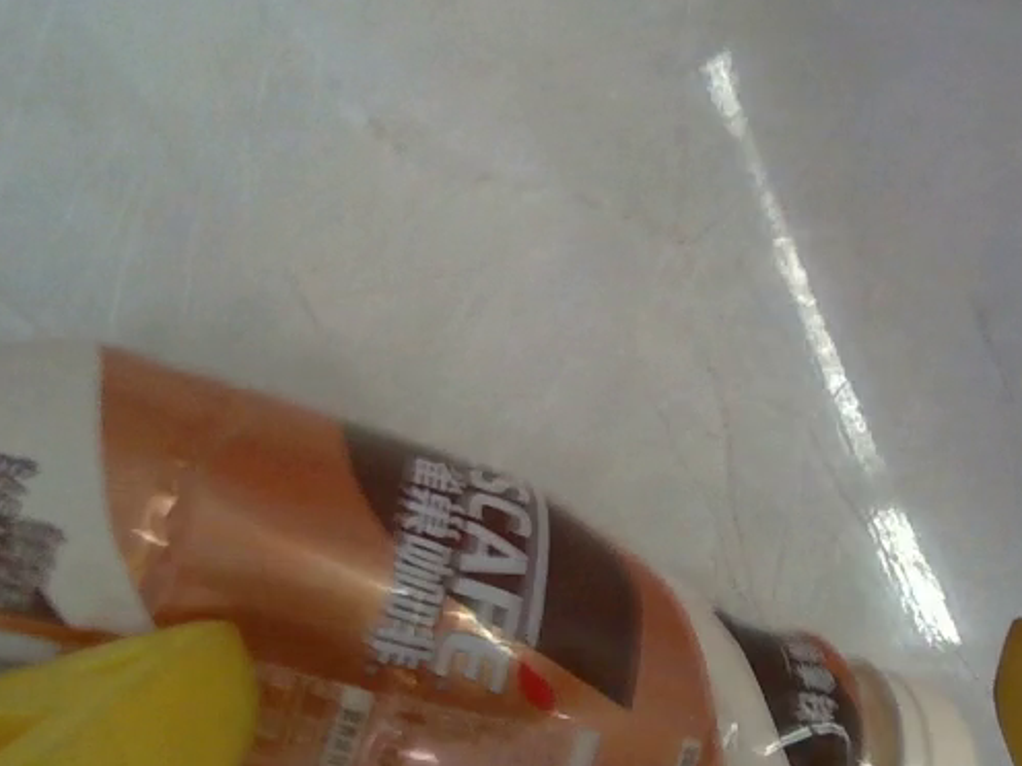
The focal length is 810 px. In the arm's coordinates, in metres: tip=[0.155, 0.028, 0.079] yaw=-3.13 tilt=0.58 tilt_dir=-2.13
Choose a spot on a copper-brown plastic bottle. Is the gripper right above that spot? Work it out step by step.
Copper-brown plastic bottle: pixel (439, 624)
Where the gripper would land: (587, 634)
Error right in the picture ≈ -0.019 m
Error up in the picture ≈ 0.005 m
Picture right, in the arm's axes = (cos(yaw), sin(yaw)) = (cos(-3.13), sin(-3.13)) = (-1.000, -0.012)
Picture up, in the arm's axes = (-sin(yaw), cos(yaw)) = (0.012, -1.000)
Move = error right × picture right + error up × picture up = -0.019 × (-1.000, -0.012) + 0.005 × (0.012, -1.000) = (0.019, -0.005) m
New position = tip + move = (0.155, 0.028) + (0.019, -0.005) = (0.174, 0.023) m
Length of the move = √(0.019² + (-0.005)²) = 0.01965 m
Lined up (within 0.02 m)? 0.01965 < 0.02, so yes
